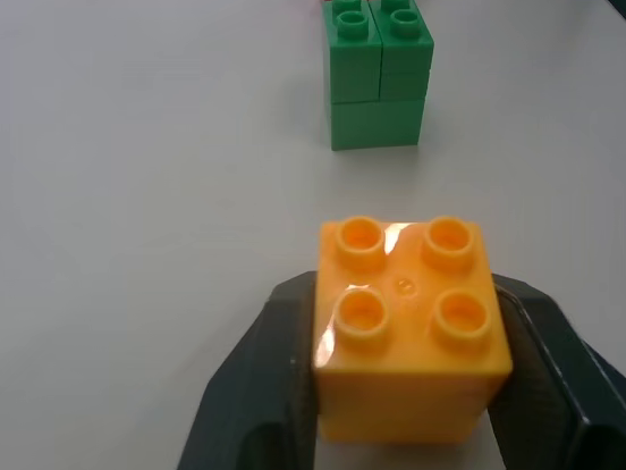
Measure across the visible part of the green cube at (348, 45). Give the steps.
True size ≈ 1.6 cm
Opposite edges: (327, 46), (382, 45)
Size in the image = √((382 - 327)² + (46 - 45)²) = 55 px
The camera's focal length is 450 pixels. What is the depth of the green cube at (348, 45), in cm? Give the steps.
Distance from the camera = focal length · true size / size in the image = 450 · 1.6 / 55 = 13.1 cm
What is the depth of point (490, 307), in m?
0.08
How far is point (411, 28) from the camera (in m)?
0.13
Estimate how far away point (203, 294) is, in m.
0.11
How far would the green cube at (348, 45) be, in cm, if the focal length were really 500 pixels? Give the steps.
Distance from the camera = focal length · true size / size in the image = 500 · 1.6 / 55 = 14.5 cm
